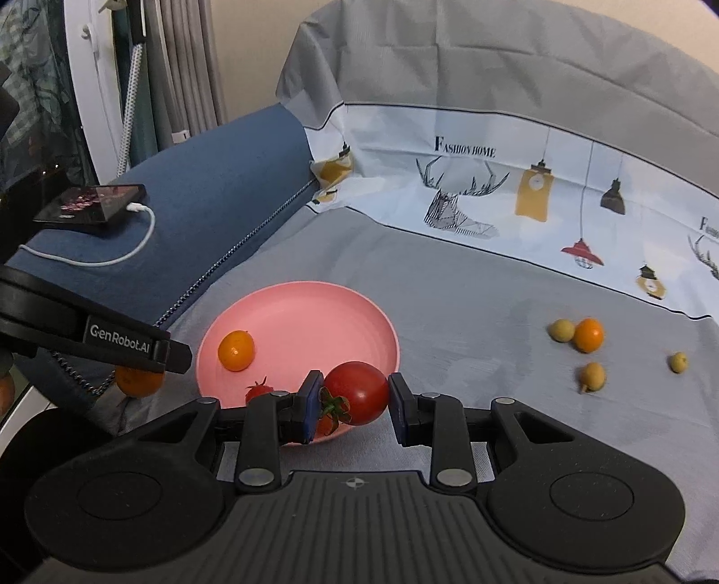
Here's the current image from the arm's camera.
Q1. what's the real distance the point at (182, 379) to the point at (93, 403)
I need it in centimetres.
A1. 9.7 centimetres

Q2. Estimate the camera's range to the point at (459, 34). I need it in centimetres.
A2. 42.6 centimetres

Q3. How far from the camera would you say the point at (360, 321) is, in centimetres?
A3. 34.8 centimetres

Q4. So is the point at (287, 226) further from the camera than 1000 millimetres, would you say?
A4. No

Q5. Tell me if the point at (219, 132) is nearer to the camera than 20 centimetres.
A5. No

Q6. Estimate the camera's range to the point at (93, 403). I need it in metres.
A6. 0.229 metres

